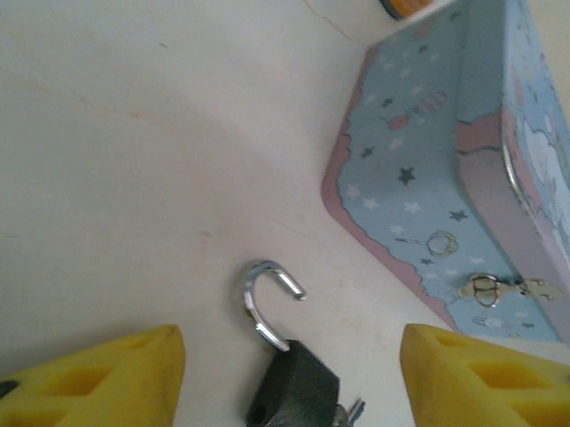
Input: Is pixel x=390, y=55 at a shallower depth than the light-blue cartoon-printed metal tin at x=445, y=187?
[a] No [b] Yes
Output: a
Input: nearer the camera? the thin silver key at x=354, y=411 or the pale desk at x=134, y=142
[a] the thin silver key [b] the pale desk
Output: b
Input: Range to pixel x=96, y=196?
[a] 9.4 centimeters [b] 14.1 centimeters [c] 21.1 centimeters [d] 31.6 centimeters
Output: a
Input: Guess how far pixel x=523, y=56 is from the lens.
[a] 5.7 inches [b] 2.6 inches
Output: a
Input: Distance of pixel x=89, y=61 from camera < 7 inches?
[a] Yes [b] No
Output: a
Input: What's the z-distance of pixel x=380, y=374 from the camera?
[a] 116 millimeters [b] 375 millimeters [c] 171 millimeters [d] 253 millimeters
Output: c
